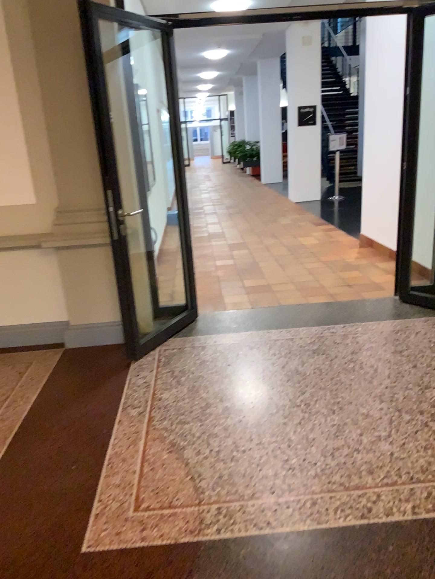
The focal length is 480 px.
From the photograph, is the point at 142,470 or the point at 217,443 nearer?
the point at 142,470

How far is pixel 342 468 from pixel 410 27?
3196 mm

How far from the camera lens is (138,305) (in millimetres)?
4051

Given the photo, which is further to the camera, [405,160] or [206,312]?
[206,312]

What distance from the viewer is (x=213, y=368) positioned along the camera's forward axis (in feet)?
10.8

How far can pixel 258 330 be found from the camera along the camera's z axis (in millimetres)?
3869

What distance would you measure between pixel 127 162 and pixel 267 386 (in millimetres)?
1940

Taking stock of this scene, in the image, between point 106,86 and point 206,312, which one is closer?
point 106,86

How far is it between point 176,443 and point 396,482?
1.06m

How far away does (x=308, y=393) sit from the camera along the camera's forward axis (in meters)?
2.88

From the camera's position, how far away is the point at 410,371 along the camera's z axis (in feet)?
10.0

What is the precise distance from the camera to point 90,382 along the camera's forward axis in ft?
10.5

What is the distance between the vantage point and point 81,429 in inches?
104

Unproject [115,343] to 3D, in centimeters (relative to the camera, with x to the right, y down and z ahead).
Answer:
(-79, 47, 376)

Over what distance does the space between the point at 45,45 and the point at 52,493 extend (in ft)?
9.13

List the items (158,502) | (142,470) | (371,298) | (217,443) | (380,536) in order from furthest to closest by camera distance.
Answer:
(371,298) → (217,443) → (142,470) → (158,502) → (380,536)

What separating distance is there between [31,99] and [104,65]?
1.82 ft

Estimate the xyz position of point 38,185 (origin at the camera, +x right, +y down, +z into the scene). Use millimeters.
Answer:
(-1300, -715, 3525)

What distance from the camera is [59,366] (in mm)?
3465

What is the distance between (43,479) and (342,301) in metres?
2.93

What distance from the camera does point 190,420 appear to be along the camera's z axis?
267 cm

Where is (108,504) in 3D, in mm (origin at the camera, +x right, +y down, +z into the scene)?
(-466, 959, 2088)

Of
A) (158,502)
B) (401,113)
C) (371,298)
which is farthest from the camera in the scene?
(371,298)
